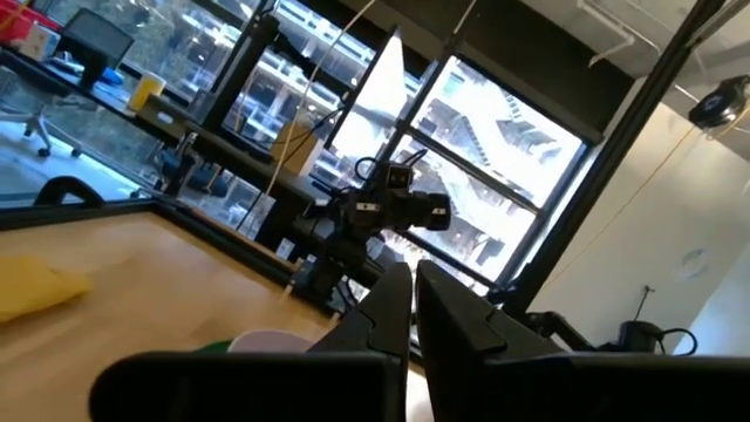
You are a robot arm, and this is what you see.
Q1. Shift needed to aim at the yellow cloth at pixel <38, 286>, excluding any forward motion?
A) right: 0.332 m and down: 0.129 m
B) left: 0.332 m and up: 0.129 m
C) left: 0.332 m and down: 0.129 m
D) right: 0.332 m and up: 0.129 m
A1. C

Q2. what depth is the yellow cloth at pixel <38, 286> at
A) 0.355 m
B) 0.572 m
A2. A

